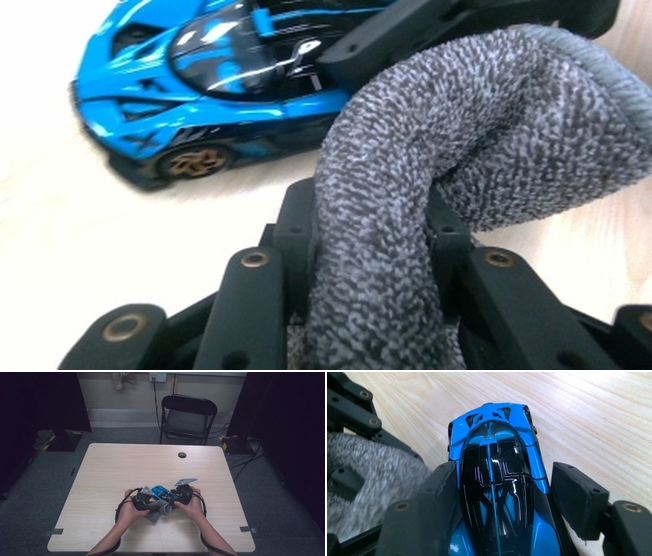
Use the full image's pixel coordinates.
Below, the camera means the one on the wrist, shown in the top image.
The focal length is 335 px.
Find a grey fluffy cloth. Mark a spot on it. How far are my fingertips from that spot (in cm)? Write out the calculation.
Where the fingertips would meet: at (354, 207), depth ≈ 11.4 cm
Grey fluffy cloth: at (477, 132), depth ≈ 8.1 cm
Forward = object depth − fingertip depth = 8.1 − 11.4 = -3.3 cm
Right of the fingertips ≈ 2.7 cm
Down from the fingertips ≈ -2.0 cm
Straight-line distance = √(forward² + right² + down²) = √((-3.3)² + 2.7² + (-2.0)²) = 4.7 cm
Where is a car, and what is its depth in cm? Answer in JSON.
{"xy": [215, 85], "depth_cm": 10.7}
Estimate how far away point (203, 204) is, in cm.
11.7
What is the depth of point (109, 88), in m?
0.105
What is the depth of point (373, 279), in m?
0.062
